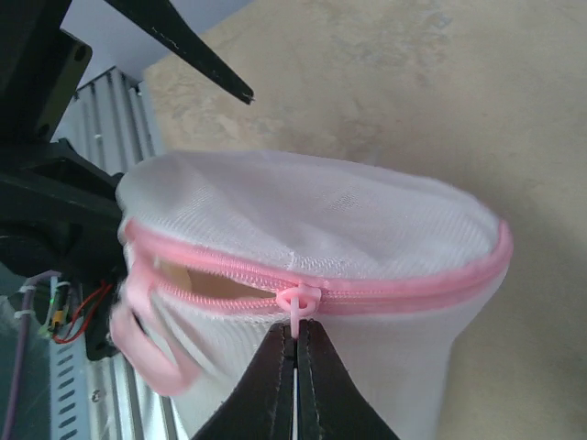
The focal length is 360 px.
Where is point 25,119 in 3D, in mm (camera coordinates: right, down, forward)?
(-119, -44, 157)

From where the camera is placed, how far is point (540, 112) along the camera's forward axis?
0.938ft

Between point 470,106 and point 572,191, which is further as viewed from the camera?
point 470,106

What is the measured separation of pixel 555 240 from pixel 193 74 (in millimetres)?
426

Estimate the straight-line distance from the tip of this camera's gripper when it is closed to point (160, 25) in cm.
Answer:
11.5

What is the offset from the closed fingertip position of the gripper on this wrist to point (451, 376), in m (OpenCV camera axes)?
(0.102, 0.070, 0.136)

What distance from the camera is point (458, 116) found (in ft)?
1.01

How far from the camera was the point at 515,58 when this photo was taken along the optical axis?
0.31m

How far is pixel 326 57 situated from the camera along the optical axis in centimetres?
39.2

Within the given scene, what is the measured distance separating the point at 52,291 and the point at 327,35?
412 millimetres

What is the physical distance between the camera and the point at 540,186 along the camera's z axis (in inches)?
10.32

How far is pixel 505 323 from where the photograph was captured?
23.4cm

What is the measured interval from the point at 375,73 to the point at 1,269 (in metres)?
0.47

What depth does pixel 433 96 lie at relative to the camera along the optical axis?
0.33 metres

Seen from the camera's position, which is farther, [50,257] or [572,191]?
[50,257]

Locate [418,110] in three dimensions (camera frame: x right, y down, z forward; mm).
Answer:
(113, -98, 325)

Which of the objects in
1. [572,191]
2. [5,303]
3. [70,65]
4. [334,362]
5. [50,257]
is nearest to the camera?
[334,362]

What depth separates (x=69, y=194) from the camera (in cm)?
13.6

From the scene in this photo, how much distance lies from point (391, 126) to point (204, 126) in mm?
210

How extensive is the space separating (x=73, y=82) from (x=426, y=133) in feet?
0.86

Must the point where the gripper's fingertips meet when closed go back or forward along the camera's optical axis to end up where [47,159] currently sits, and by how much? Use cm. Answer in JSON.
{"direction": "forward", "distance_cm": 5.9}

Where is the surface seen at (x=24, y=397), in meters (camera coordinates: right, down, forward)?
(-0.252, 0.168, 0.333)

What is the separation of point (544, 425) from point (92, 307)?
1.178 feet

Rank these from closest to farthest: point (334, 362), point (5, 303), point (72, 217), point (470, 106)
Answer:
point (334, 362) < point (72, 217) < point (470, 106) < point (5, 303)

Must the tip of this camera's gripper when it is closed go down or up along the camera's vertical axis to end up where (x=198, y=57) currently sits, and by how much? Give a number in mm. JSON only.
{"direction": "up", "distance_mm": 93}

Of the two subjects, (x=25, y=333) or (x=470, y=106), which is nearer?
(x=470, y=106)

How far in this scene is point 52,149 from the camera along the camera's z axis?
0.17 meters
